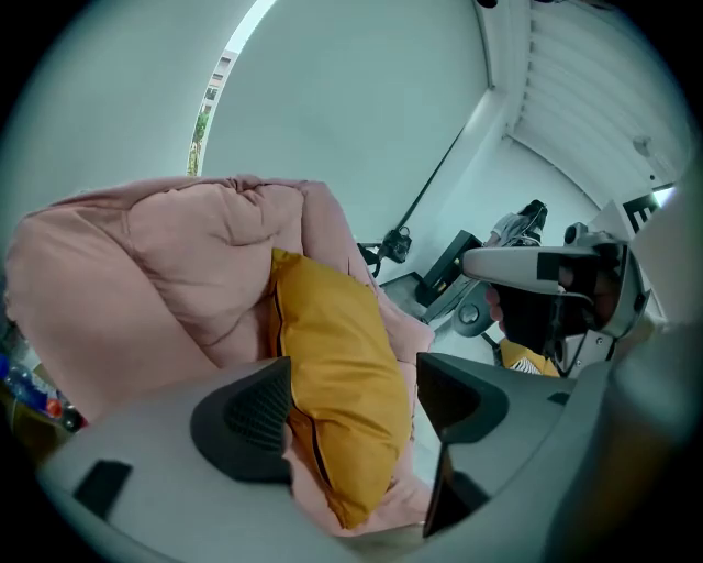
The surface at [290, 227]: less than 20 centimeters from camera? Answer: no
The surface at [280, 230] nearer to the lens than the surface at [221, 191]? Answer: no
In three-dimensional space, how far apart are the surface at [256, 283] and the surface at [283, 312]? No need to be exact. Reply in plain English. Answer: The straight-line distance between the surface at [256, 283] and the surface at [283, 312] is 8 centimeters.
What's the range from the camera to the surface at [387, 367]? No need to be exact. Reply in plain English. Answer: From where the picture was taken, the surface at [387, 367] is about 34 centimeters away.
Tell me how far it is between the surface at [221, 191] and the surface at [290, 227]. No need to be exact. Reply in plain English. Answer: Straight-line distance, the surface at [221, 191] to the surface at [290, 227]: 18 centimeters.
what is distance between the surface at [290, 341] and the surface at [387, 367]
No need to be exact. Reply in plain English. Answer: As the crow flies, the surface at [290, 341] to the surface at [387, 367] is 22 centimeters.
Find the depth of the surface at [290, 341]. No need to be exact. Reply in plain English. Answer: In camera coordinates, the surface at [290, 341] has a depth of 26 centimeters.
